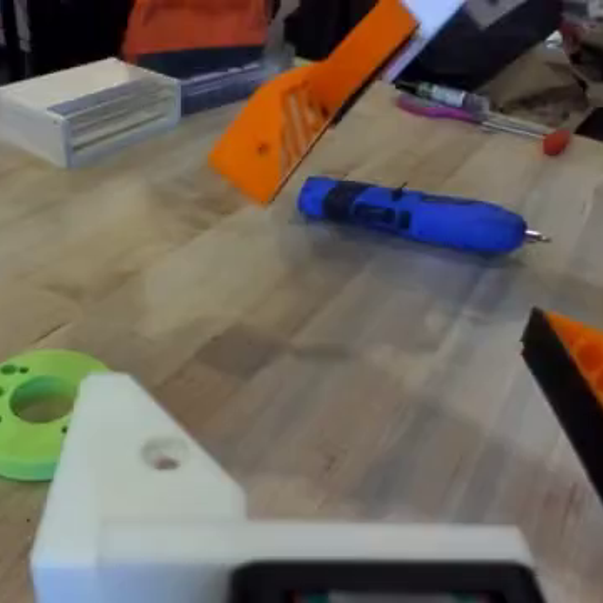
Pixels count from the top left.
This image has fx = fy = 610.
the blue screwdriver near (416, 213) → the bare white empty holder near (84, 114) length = 34.7 cm
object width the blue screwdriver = 4.3 cm
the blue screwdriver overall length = 22.3 cm
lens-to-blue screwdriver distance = 54.2 cm
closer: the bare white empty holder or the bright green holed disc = The bright green holed disc
